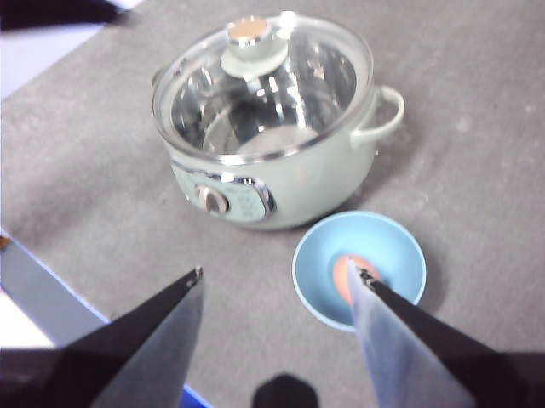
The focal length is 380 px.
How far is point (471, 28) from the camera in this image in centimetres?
61.3

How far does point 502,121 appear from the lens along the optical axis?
19.36 inches

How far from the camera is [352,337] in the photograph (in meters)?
0.370

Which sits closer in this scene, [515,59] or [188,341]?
[188,341]

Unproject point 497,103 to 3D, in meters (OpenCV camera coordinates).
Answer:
(0.289, -0.132, 0.511)

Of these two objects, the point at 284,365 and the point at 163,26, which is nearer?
the point at 284,365

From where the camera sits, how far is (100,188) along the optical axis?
21.72 inches

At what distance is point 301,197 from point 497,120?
0.298m

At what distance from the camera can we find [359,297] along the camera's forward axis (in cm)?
11.7

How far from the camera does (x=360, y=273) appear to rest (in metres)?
0.123

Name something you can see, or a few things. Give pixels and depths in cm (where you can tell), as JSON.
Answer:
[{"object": "egg", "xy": [342, 270]}, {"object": "steamer", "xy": [281, 183], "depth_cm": 36.4}]

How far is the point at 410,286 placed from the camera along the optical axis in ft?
1.145

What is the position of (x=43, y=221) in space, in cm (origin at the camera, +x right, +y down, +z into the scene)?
(-32.5, 2.6, 53.2)

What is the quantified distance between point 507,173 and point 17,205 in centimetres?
65.5

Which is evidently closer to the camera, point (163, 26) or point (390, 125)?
point (390, 125)

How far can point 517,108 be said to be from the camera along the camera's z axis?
1.639ft

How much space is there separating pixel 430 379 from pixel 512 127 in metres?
0.498

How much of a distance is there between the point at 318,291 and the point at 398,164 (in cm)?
20.4
